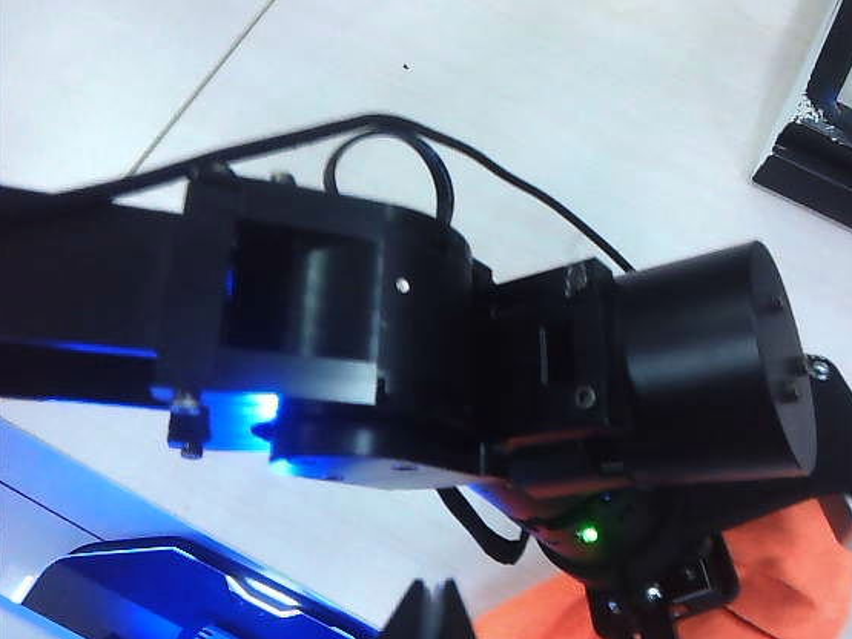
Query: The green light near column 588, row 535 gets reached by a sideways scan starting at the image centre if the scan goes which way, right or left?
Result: right
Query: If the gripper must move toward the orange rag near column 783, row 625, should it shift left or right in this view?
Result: right
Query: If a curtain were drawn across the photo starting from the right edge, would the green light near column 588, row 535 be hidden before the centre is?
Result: yes
